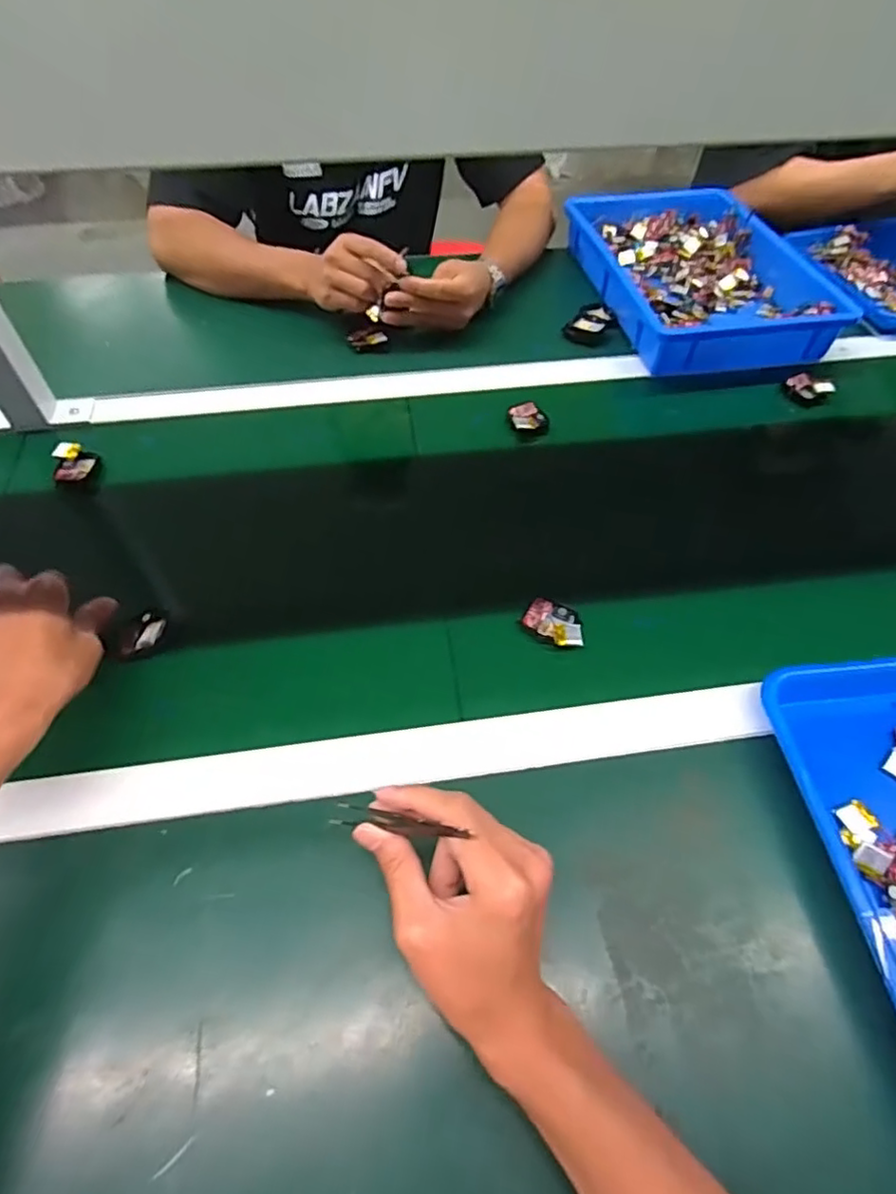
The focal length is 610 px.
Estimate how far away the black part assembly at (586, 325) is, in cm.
78.3
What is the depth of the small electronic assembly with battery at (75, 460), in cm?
61.7
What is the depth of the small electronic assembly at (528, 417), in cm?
66.2
